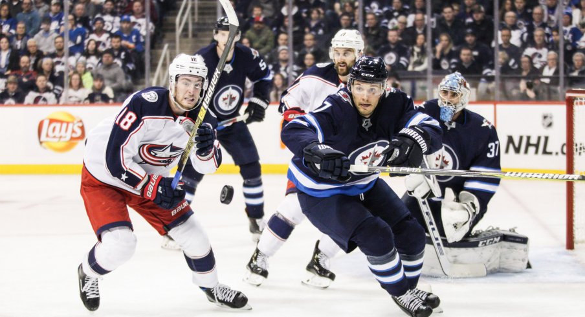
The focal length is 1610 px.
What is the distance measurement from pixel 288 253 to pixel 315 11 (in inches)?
256

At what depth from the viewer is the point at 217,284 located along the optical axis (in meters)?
6.53

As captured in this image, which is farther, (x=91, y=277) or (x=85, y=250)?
(x=85, y=250)

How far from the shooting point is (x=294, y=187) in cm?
742

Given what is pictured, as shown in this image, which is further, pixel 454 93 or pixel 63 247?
pixel 63 247

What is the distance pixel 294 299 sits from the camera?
6.92 meters

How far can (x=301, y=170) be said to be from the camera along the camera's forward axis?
616cm

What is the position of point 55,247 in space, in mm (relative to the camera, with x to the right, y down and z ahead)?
(-1328, 500, 9070)

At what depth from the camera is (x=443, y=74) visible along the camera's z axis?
14469 millimetres

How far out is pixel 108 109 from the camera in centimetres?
1479

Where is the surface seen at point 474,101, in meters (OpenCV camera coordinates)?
(1.60, -0.50, 14.23)

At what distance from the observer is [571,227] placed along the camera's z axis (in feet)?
28.4

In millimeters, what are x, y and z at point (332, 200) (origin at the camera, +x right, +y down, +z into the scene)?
(148, 157, 5988)

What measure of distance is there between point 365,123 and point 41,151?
9270mm

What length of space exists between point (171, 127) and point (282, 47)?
873cm

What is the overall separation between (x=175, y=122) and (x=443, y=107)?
1678mm

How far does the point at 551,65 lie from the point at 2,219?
18.3ft

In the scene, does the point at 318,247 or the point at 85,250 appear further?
the point at 85,250

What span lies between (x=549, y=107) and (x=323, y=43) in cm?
225

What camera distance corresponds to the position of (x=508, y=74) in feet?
47.1

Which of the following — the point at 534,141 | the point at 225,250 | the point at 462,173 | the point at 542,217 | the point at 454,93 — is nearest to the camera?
the point at 462,173

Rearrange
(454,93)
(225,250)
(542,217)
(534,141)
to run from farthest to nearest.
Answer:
1. (534,141)
2. (542,217)
3. (225,250)
4. (454,93)

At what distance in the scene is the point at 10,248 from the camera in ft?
29.7
